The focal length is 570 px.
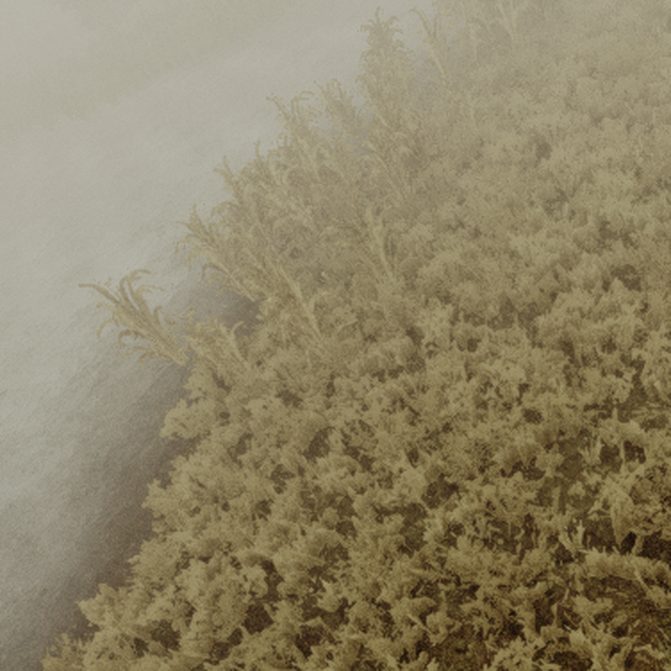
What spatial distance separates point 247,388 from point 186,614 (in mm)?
2782

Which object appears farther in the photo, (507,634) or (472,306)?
(472,306)

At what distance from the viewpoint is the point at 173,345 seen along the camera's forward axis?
30.6ft

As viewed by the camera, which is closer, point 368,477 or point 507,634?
point 507,634

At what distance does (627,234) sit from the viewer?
7.03 m

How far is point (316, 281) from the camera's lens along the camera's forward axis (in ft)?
30.6

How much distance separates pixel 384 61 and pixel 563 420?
8.60 meters

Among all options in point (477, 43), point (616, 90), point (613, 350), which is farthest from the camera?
point (477, 43)

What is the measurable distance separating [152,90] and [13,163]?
7.68 metres

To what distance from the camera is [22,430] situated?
1054 centimetres

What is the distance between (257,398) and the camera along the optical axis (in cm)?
789

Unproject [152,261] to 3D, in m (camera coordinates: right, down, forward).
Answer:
(-4.04, -1.65, 12.81)

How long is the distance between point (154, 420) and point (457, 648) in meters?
5.70

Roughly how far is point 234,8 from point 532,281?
20456mm

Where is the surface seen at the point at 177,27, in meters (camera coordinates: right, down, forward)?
(-6.29, -12.35, 22.88)

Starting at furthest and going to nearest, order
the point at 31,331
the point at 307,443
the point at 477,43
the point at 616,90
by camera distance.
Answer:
the point at 31,331
the point at 477,43
the point at 616,90
the point at 307,443

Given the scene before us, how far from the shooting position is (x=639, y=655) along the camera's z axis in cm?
419

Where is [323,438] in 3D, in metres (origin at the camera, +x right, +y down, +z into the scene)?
(-0.13, 1.26, 7.08)

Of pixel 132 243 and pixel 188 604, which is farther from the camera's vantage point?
pixel 132 243

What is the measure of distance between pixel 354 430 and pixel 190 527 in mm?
2199

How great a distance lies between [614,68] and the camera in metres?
8.73

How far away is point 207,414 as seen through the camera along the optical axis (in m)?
8.13
